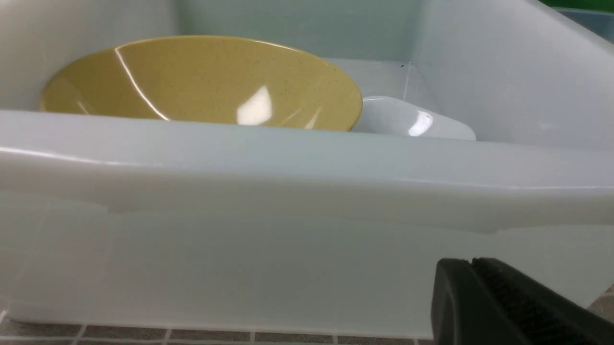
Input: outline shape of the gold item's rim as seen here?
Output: oval
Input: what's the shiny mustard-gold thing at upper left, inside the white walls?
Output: a bowl
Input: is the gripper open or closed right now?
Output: Can't tell, only one dark piece of it shows at the lower right.
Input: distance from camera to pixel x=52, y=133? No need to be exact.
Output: 129 millimeters.
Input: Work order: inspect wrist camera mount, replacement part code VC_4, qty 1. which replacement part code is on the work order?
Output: The replacement part code is VC_4.
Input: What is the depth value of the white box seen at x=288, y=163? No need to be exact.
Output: 125 millimeters.
